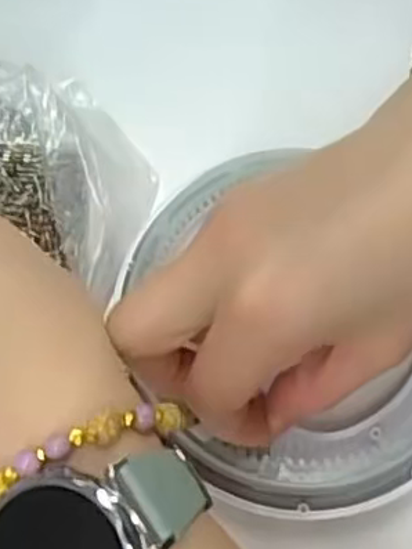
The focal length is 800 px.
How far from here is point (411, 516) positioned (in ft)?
0.925

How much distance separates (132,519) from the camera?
7.29 inches

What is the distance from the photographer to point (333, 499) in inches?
10.57

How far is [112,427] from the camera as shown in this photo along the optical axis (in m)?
0.198

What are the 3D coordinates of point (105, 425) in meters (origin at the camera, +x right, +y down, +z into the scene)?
(-0.024, 0.035, 0.198)

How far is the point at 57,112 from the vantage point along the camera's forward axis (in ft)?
1.039

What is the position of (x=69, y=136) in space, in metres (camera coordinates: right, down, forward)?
(-0.055, -0.056, 0.319)

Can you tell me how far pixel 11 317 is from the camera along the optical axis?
22.9 cm

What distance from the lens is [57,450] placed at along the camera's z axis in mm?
196

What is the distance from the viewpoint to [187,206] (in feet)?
0.994

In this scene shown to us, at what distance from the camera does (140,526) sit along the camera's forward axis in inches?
7.30
